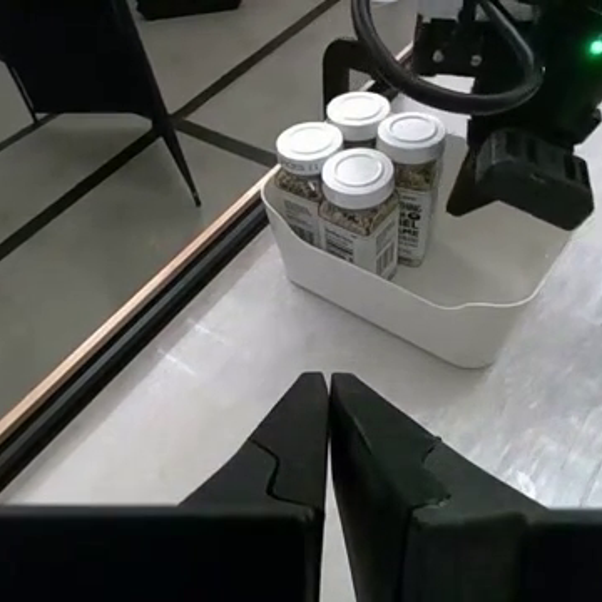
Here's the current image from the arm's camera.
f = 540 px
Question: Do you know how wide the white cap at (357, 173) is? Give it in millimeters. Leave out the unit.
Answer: 41

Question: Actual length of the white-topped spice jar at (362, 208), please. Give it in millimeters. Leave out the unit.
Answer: 74

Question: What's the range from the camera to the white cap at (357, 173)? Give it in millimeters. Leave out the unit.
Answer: 329

